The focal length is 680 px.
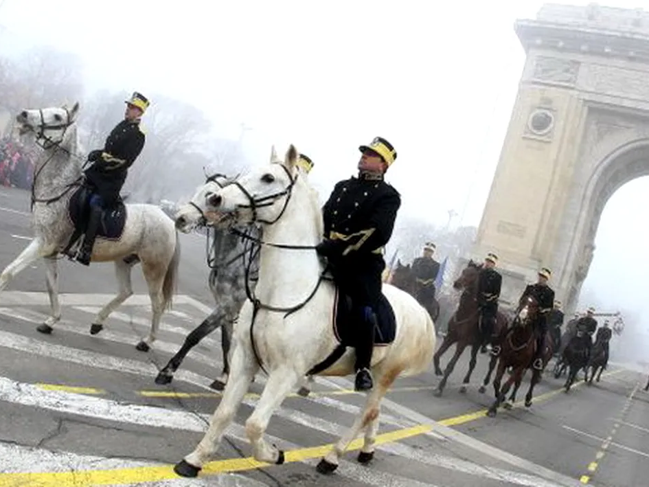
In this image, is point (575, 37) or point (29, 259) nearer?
point (29, 259)

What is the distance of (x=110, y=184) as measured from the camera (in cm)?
841

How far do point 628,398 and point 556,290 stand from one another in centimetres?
931

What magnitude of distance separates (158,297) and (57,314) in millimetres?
1447

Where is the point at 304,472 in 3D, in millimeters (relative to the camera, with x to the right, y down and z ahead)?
(-163, 1904, 5659)

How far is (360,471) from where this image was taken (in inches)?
243

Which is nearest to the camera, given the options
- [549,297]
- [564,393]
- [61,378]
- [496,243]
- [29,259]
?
[61,378]

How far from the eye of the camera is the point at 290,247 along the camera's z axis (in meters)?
5.11

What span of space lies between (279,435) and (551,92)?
35330mm

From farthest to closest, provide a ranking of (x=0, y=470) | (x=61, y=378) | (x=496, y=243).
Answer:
(x=496, y=243), (x=61, y=378), (x=0, y=470)

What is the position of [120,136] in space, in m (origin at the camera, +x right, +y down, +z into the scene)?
(-2.52, -1.33, 8.57)

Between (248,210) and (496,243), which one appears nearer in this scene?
(248,210)

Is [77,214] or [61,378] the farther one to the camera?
[77,214]

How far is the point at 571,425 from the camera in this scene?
14003 millimetres

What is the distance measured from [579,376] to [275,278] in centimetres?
3241

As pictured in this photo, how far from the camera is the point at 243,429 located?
20.8 feet

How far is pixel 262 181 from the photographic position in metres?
4.97

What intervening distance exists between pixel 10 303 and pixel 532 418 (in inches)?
384

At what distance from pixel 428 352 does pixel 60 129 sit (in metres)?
5.08

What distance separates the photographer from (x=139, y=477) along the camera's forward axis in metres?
4.40

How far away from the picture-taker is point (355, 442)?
24.2ft

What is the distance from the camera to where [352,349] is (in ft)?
18.3

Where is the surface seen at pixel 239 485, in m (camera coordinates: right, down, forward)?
(-0.60, 1.70, 4.82)
